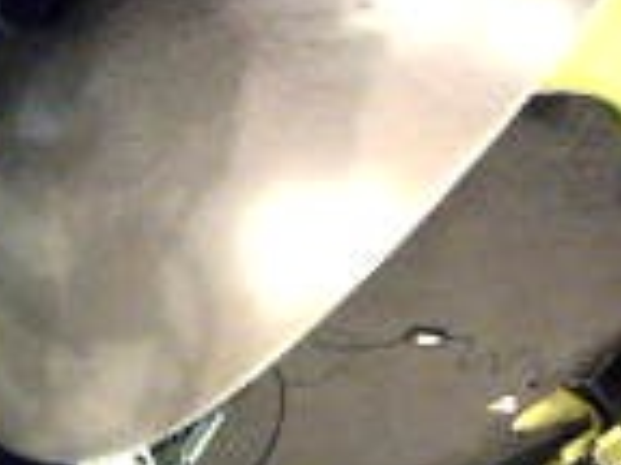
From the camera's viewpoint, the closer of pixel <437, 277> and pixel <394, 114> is pixel <394, 114>.
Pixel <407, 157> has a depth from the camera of 9.4 centimetres.
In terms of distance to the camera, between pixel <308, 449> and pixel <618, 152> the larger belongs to pixel <308, 449>.
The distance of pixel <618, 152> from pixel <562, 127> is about 35.0 centimetres.
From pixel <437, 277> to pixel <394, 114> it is 109.4 centimetres.
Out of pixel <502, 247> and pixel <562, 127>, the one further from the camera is pixel <502, 247>.
